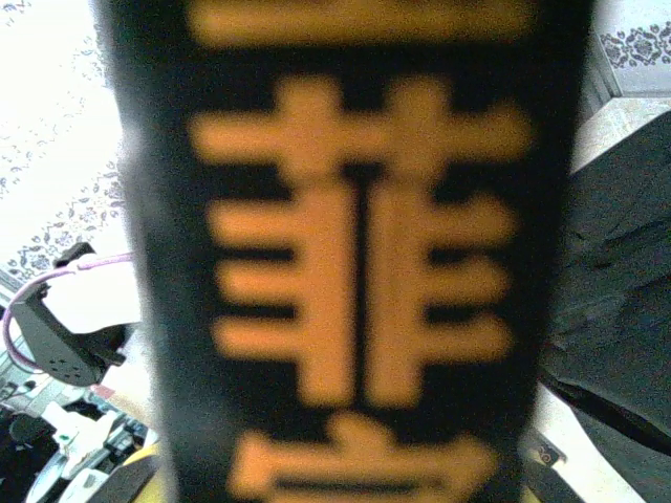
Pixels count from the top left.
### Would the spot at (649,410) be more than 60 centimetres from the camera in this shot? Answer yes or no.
no

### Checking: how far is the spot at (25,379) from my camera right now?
79.6 centimetres

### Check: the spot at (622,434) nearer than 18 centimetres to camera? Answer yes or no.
no

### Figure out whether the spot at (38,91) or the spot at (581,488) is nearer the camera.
the spot at (581,488)

